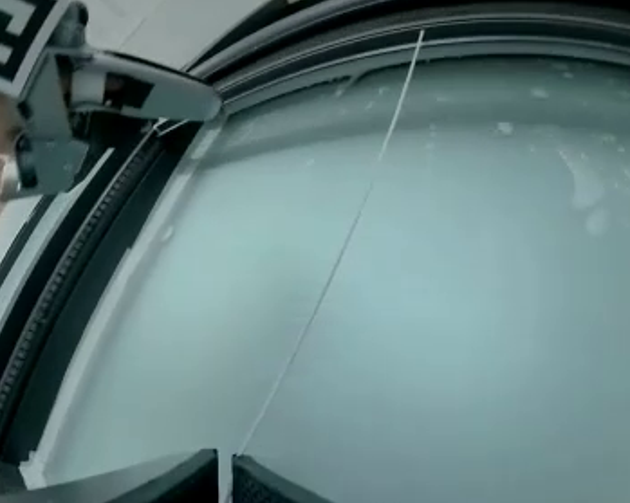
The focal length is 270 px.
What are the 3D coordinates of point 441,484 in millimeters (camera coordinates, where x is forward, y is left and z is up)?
(133, -90, -134)

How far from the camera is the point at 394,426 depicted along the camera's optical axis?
0.166 m

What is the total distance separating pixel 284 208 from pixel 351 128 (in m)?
0.146

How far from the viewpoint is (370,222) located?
27.6cm

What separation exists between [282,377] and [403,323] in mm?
106

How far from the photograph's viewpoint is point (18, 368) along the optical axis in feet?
0.825

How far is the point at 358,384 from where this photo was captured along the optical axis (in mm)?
191

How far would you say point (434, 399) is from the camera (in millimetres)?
169

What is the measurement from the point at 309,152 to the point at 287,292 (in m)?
0.208

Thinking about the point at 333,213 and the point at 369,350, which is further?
the point at 333,213

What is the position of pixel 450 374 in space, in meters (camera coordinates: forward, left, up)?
(0.176, -0.097, -0.077)

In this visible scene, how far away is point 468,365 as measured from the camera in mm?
176

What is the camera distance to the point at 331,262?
0.264 meters

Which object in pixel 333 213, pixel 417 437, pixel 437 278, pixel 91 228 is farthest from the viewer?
pixel 91 228

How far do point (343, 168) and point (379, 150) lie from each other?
0.154 feet

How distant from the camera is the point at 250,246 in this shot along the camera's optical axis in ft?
1.039

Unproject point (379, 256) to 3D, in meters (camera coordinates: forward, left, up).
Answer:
(0.252, -0.057, -0.004)

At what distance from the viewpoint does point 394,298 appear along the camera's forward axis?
225 millimetres

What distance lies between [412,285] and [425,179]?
0.120 m

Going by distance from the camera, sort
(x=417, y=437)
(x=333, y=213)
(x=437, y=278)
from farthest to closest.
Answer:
1. (x=333, y=213)
2. (x=437, y=278)
3. (x=417, y=437)

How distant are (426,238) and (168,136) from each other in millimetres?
569

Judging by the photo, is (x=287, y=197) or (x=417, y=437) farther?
(x=287, y=197)

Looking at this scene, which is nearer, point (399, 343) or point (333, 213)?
point (399, 343)
